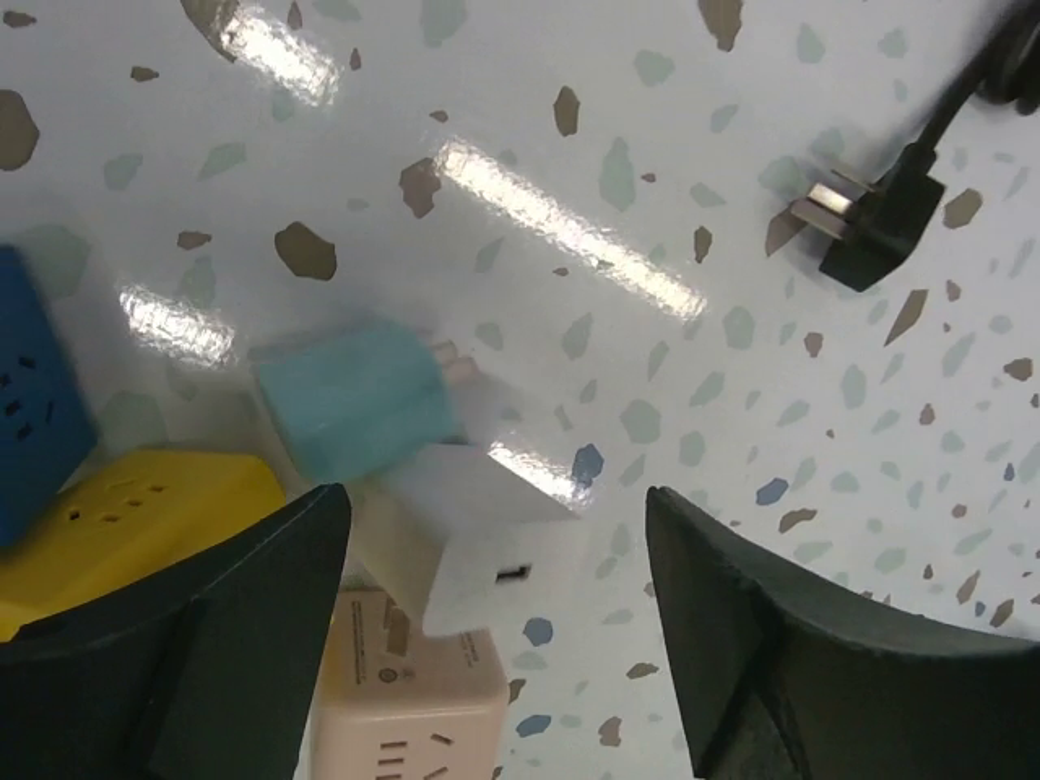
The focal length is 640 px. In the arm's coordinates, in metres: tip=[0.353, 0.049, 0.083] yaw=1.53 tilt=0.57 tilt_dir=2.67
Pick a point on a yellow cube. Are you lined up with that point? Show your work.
Yellow cube: at (153, 507)
Where the gripper would land: (447, 402)
Offset right in the picture ≈ -0.078 m
Offset up in the picture ≈ -0.003 m
Picture right, in the arm's axes = (cos(yaw), sin(yaw)) = (cos(1.53), sin(1.53)) = (0.041, 0.999)
Picture up, in the arm's axes = (-sin(yaw), cos(yaw)) = (-0.999, 0.041)
Move = offset right · picture right + offset up · picture up = -0.078 · (0.041, 0.999) + (-0.003) · (-0.999, 0.041) = (0.000, -0.078) m
Target = tip + move = (0.353, 0.049) + (0.000, -0.078) = (0.353, -0.029) m
Distance to move = √(0.000² + (-0.078)²) = 0.078 m
Lined up (within 0.02 m)? 0.078 ≥ 0.02, so no
